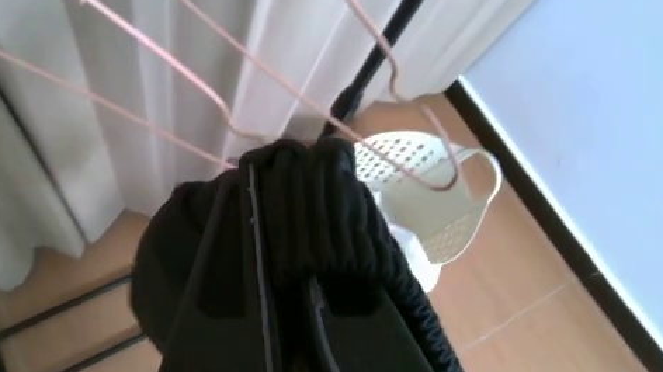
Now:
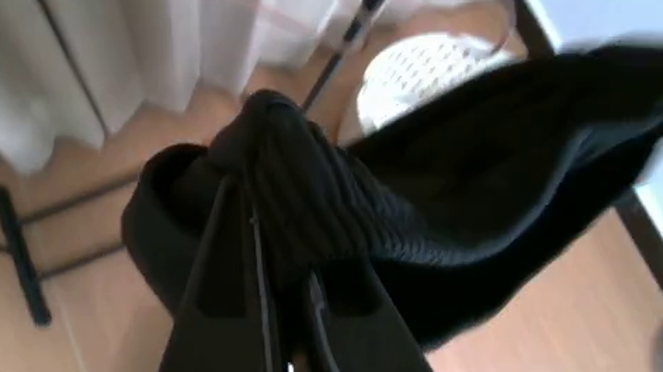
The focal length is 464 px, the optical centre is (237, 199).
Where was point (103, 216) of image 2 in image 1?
[84, 324]
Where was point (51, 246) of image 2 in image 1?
[29, 360]
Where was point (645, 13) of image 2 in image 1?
[567, 104]
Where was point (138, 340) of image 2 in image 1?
out of view
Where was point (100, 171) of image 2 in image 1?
[80, 279]
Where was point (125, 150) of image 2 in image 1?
[106, 256]
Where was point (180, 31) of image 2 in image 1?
[156, 146]
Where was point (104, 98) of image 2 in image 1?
[84, 210]
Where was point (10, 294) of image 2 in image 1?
out of view
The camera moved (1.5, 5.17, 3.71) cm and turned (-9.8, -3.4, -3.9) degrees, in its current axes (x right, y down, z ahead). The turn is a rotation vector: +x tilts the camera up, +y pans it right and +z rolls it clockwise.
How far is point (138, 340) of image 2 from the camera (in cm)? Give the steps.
Same point in image 1: out of view, so can't triangulate
Depth: about 122.6 cm
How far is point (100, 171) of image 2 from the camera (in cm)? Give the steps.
Same point in image 1: (80, 279)
Lens distortion: small
Corrected for the turn = (80, 279) rotated by (9.8, 3.4, 3.9) degrees = (110, 189)
Shift in y = 189 - 171 = 18 px
Pixels from centre = 189 - 199 = -10 px
Depth = (focal length * move down - pixels from centre * move ahead) / shift = (464 * 5.17 - (-10) * 3.71) / 18 = (2398.88 - (-37.1)) / 18 = 2435.98 / 18 = 135.3 cm
